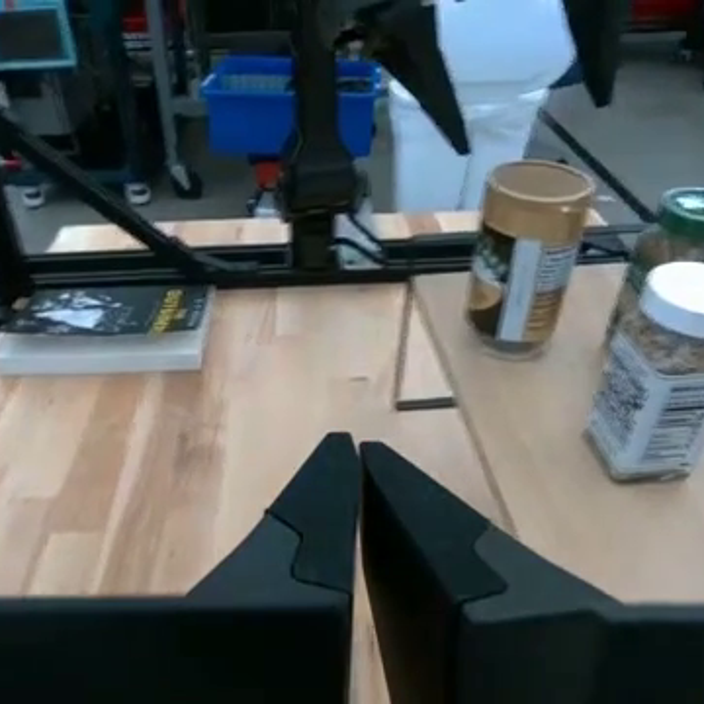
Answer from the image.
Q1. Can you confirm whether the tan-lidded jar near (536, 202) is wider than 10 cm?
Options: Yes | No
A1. No

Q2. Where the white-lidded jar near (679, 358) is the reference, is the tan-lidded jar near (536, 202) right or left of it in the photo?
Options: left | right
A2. left

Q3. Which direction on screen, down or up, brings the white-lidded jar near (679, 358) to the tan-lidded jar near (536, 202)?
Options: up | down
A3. up

